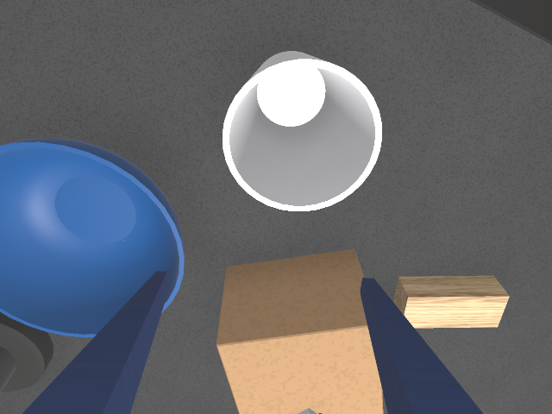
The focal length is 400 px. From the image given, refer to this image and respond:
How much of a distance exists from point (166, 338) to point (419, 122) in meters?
0.276

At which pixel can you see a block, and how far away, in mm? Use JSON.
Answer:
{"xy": [451, 301], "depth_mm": 314}

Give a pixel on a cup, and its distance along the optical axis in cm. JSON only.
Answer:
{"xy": [301, 133], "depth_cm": 25.3}

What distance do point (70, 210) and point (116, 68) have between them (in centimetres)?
10.9

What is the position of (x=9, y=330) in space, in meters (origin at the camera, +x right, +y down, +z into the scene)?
(-0.215, 0.100, 0.327)

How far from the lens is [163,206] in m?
0.231

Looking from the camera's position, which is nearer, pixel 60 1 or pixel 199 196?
pixel 60 1

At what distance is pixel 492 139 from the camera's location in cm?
27.5

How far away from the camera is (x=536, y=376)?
0.399 metres

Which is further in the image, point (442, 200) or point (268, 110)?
point (442, 200)

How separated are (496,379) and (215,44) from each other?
40.3 cm

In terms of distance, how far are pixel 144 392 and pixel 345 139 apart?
13.00 inches

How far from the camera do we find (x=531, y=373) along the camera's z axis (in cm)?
39.7

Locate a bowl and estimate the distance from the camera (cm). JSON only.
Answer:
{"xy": [79, 235], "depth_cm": 30.0}

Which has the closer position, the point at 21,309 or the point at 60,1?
the point at 60,1

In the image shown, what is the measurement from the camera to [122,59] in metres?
0.244

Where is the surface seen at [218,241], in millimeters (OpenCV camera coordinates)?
(-44, 27, 311)

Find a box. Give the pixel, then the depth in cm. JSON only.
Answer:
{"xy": [298, 336], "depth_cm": 25.1}

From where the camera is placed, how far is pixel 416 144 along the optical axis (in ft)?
0.904

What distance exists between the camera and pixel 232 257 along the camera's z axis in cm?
31.9

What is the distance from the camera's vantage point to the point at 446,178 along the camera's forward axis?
0.289 meters
